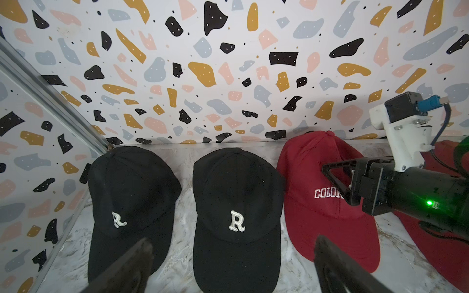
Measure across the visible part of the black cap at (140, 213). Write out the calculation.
Real size ~ 16.1 cm
Edges: (93, 213), (174, 213)
Size in the image = 174 - 93 = 81 px
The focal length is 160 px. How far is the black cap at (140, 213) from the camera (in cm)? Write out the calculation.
Distance from the camera = focal length * real size / size in the image = 160 * 16.1 / 81 = 31.8 cm
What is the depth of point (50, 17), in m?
0.275
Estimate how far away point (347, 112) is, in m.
0.380
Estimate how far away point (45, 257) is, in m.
0.376
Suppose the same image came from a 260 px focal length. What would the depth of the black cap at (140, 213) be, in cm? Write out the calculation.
Distance from the camera = focal length * real size / size in the image = 260 * 16.1 / 81 = 51.7 cm
